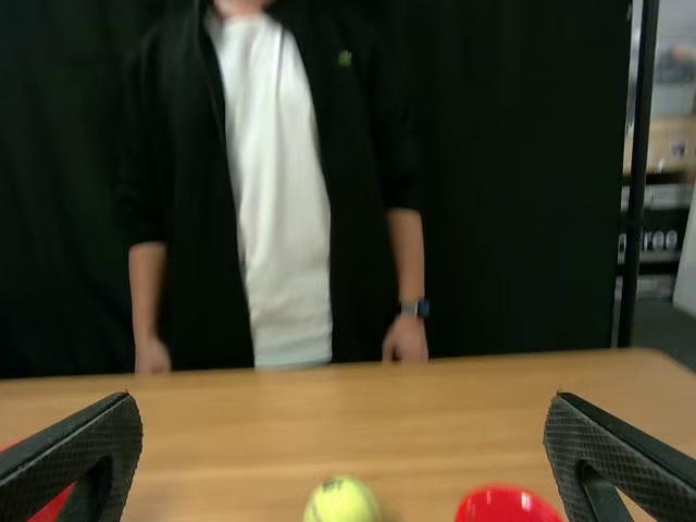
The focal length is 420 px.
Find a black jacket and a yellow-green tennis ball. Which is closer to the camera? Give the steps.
Black jacket: pixel (177, 200), depth ≈ 62.0 cm
Yellow-green tennis ball: pixel (342, 499), depth ≈ 32.5 cm
Depths: 32.5 < 62.0
Closer: yellow-green tennis ball
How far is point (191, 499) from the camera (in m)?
0.416
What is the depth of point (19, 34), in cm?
78.9
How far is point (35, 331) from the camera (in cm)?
88.0
